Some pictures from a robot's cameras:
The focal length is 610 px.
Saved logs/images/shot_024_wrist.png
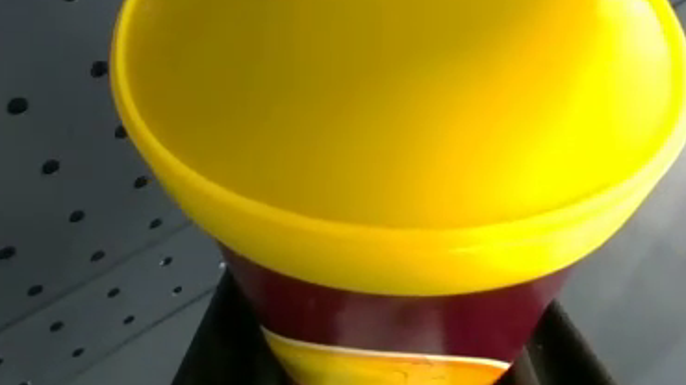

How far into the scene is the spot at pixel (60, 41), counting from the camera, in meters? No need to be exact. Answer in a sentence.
The photo places the spot at pixel (60, 41) at a depth of 0.19 meters.
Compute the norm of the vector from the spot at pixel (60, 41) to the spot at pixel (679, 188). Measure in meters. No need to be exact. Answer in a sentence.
Going straight from the spot at pixel (60, 41) to the spot at pixel (679, 188) covers 0.31 meters.
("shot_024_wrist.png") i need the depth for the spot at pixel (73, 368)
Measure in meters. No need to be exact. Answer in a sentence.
The camera is separated from the spot at pixel (73, 368) by 0.25 meters.
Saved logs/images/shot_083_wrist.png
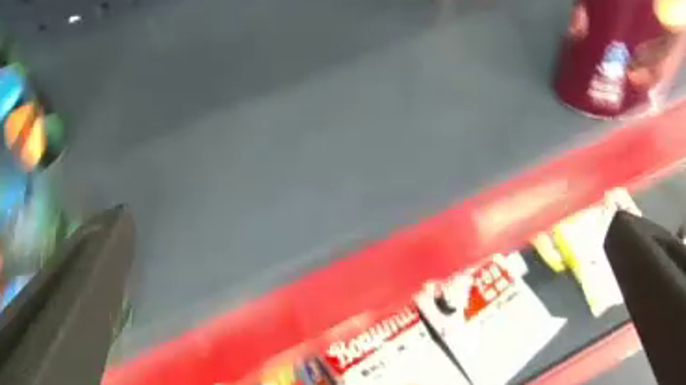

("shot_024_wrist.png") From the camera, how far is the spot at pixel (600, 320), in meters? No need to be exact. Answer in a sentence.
The spot at pixel (600, 320) lies at roughly 0.27 meters from the camera.
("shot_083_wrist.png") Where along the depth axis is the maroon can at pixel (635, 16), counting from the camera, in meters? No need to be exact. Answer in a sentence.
Seen from the camera, the maroon can at pixel (635, 16) lies at a depth of 0.32 meters.
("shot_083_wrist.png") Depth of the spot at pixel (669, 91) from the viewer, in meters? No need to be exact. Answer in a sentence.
The camera is separated from the spot at pixel (669, 91) by 0.36 meters.
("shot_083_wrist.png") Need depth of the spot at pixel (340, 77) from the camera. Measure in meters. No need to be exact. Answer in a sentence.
Relative to the camera, the spot at pixel (340, 77) sits at a depth of 0.41 meters.
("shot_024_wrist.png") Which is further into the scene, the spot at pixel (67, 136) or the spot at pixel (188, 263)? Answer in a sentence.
As for the spot at pixel (67, 136) and the spot at pixel (188, 263), the farther away is the spot at pixel (188, 263).
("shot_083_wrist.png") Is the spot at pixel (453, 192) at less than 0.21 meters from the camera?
no
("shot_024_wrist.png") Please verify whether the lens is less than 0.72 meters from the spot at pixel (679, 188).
yes
